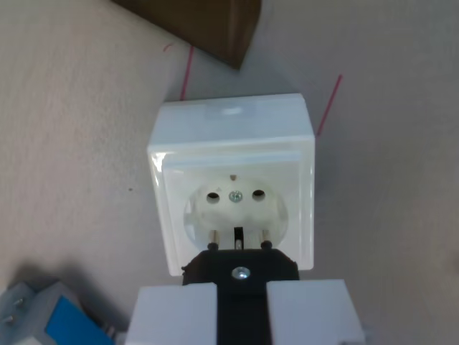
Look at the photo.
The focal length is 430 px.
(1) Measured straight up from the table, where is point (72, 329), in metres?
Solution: It's 0.022 metres up.
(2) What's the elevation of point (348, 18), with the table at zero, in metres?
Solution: It's 0.000 metres up.
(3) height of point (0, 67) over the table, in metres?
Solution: It's 0.000 metres up.
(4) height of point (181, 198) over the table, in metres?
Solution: Its height is 0.051 metres.
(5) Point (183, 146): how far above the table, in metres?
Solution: Its height is 0.051 metres.
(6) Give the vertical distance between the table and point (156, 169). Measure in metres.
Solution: It's 0.051 metres up.
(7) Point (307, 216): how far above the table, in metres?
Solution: It's 0.047 metres up.
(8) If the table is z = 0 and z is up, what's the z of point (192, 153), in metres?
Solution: It's 0.052 metres up.
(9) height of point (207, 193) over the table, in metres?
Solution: Its height is 0.037 metres.
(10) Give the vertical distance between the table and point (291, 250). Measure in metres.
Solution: Its height is 0.049 metres.
